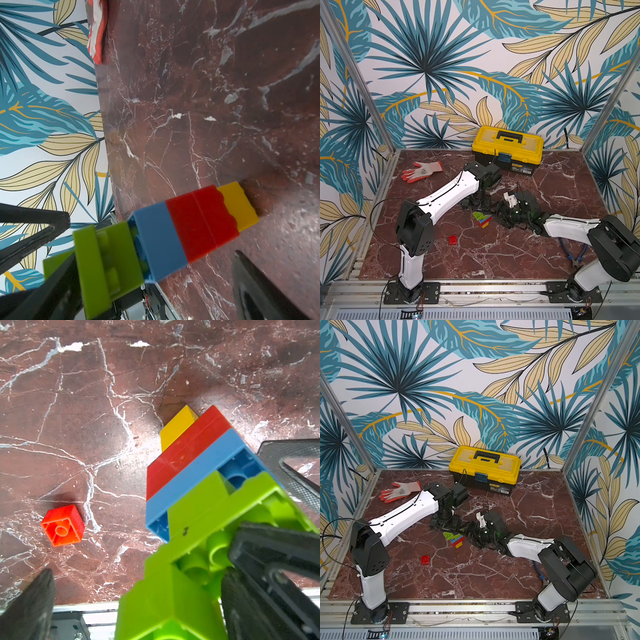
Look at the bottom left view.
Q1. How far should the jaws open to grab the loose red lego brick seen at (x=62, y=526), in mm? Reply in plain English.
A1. Edge to edge, the loose red lego brick seen at (x=62, y=526) spans 39 millimetres.

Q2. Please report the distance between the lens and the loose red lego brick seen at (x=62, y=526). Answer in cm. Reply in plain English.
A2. The loose red lego brick seen at (x=62, y=526) is at a depth of 23.2 centimetres.

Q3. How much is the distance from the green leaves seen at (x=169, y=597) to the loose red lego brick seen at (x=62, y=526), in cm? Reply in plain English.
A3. A straight line from the green leaves seen at (x=169, y=597) to the loose red lego brick seen at (x=62, y=526) would be 17.5 centimetres long.

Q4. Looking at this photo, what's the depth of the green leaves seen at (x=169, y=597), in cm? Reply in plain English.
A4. The green leaves seen at (x=169, y=597) has a depth from the camera of 8.2 centimetres.

